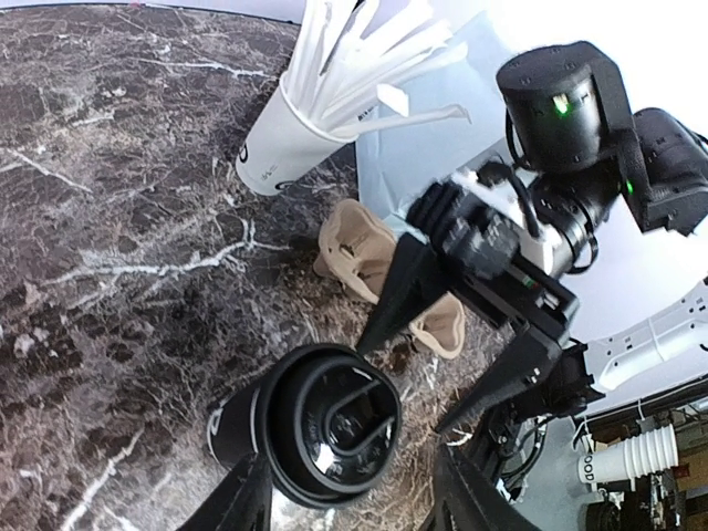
Along the tool axis, the cup at pixel (283, 146) sits beyond the tool tip by 26.8 cm.
With the gripper as reference, the cup at pixel (283, 146) sits to the left.
Per the wrist feed, pointing the jaws at the cup at pixel (283, 146) needs a move up.
